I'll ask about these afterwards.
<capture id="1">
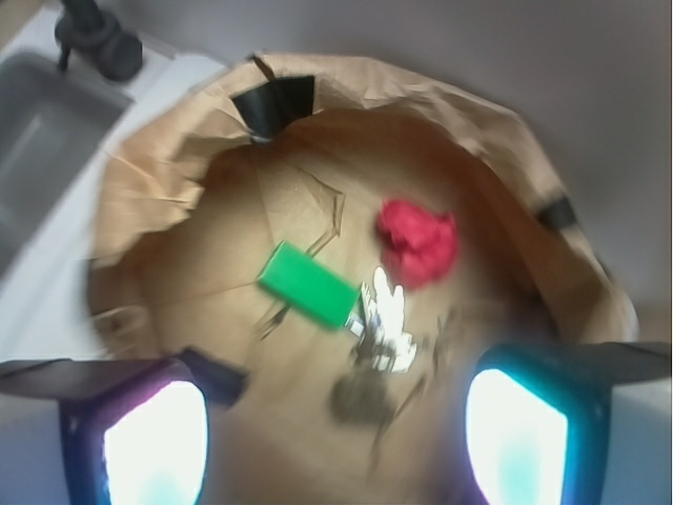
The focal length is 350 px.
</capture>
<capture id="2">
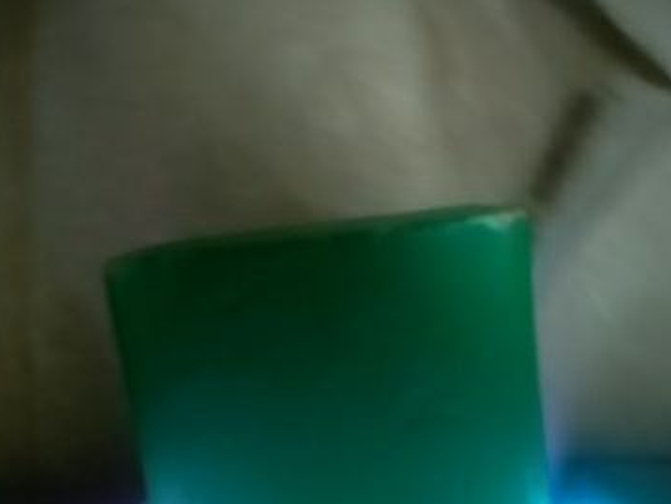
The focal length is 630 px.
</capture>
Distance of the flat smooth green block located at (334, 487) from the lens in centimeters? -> 5.1
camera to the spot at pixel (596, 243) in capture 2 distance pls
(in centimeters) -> 6.2
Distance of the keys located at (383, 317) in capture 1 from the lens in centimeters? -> 22.9
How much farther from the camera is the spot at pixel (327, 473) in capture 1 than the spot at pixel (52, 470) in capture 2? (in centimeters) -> 15.4
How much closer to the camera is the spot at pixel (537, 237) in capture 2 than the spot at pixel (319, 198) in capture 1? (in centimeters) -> 17.7
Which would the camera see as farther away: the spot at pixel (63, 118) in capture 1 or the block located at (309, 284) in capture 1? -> spot at pixel (63, 118) in capture 1
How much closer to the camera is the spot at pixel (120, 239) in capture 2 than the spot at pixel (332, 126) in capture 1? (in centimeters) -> 16.8
